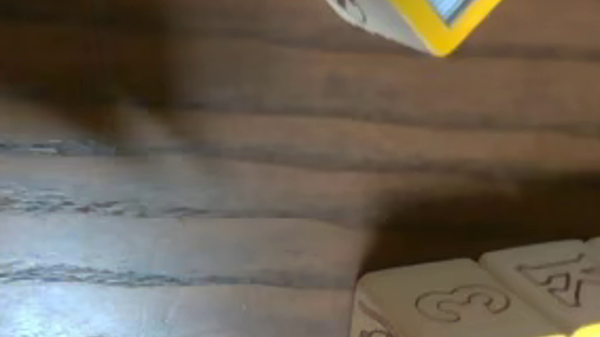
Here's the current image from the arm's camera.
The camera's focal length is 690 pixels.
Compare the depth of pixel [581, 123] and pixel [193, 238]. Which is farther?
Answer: pixel [581, 123]
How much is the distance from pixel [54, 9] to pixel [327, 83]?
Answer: 5.1 cm
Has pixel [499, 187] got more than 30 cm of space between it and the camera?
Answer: no
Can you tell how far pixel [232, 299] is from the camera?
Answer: 13.9 cm
